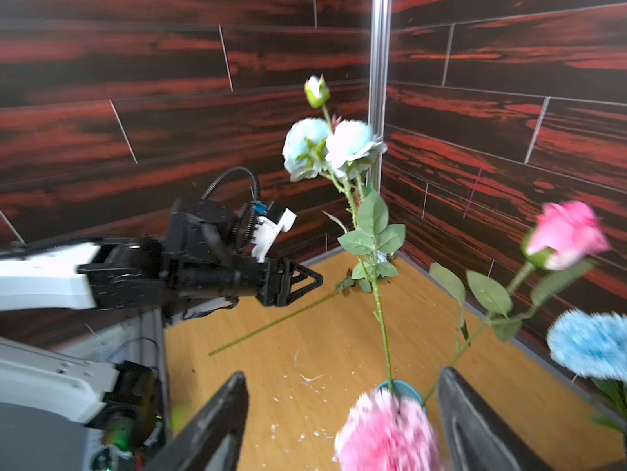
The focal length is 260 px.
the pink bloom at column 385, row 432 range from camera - 0.172 m
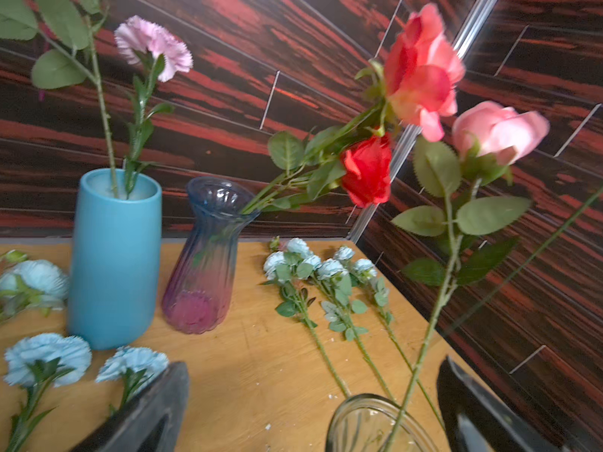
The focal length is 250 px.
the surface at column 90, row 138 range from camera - 0.401 m
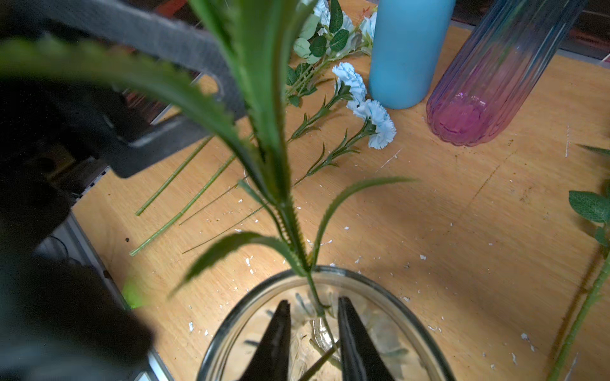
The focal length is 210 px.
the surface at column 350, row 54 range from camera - 0.414 m
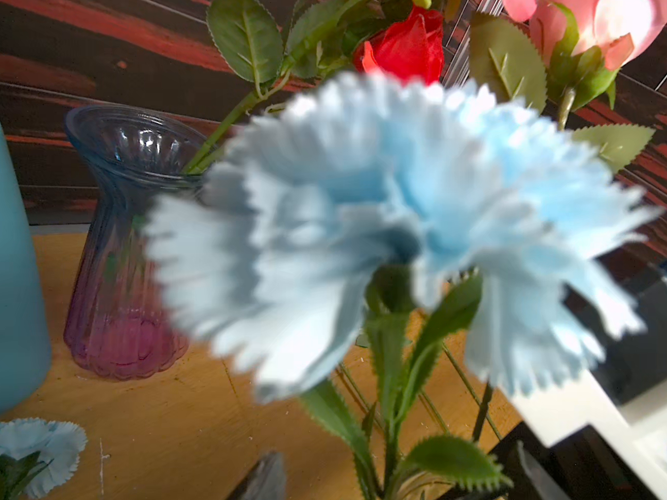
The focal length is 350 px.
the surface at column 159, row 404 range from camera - 0.356 m
